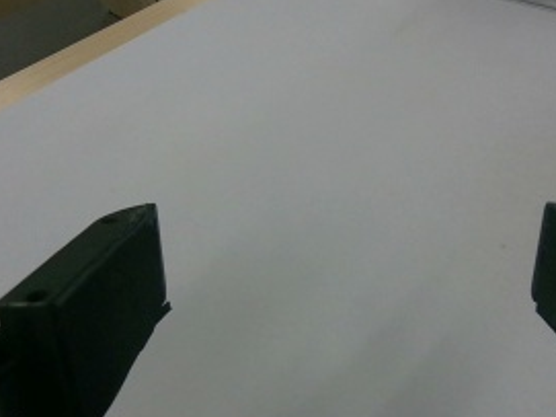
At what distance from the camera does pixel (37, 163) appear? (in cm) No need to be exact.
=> Its depth is about 31 cm.
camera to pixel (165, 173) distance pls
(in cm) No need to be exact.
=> Depth: 28 cm.
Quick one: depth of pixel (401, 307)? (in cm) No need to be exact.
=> Close to 20 cm.
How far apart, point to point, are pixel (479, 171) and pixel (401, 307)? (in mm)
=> About 96 mm apart.
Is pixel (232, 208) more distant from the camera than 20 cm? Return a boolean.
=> True
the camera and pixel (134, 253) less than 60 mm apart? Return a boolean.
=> False
